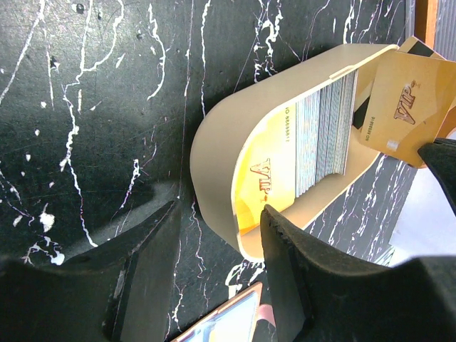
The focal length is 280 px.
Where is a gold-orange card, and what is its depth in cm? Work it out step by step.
Pixel: (414, 89)
Endpoints: (397, 157), (423, 56)
Size in the image = sqrt((423 - 397)**2 + (157 - 56)**2) = 104 px
True size ~ 7.7 cm
Distance = focal length * true size / size in the image = 280 * 7.7 / 104 = 20.7 cm
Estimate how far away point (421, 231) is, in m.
0.643
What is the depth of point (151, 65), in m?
0.129
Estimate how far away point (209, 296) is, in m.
0.230
